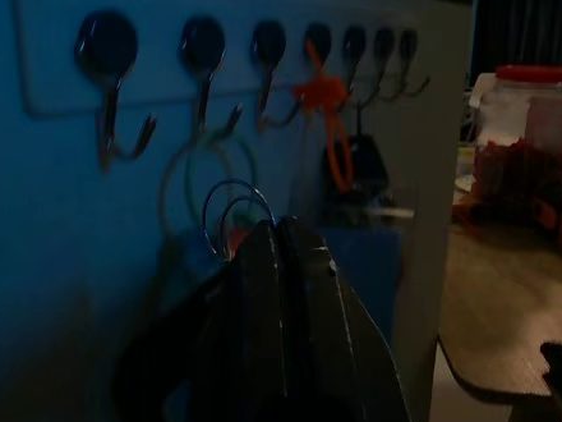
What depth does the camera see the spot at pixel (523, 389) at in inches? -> 18.4 inches
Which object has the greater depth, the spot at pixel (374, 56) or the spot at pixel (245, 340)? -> the spot at pixel (374, 56)
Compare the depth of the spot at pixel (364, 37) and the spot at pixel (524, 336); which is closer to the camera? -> the spot at pixel (364, 37)
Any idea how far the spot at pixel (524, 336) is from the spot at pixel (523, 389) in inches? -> 3.6 inches
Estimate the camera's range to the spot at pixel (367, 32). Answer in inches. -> 11.3 inches
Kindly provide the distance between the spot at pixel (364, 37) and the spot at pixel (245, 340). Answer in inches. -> 9.7 inches
